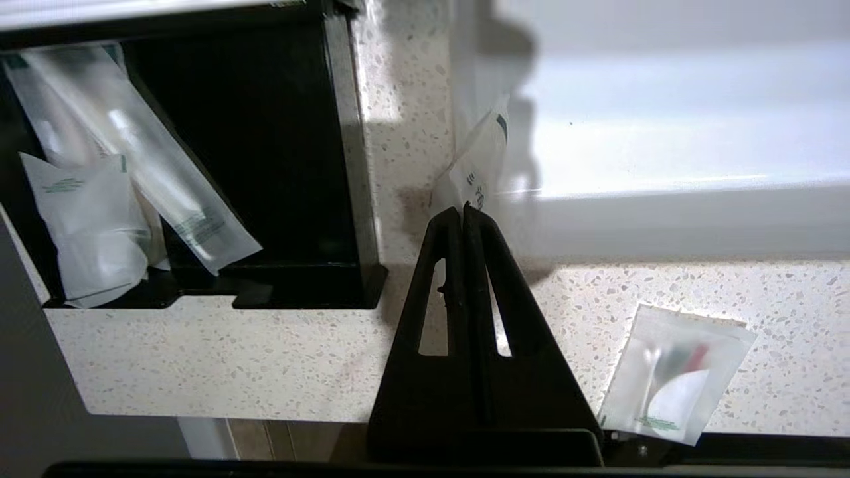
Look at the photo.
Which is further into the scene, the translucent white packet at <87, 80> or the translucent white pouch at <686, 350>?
It's the translucent white pouch.
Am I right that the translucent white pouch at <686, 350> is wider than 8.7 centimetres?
no
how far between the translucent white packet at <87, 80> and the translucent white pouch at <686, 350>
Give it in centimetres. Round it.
Close to 37 centimetres.
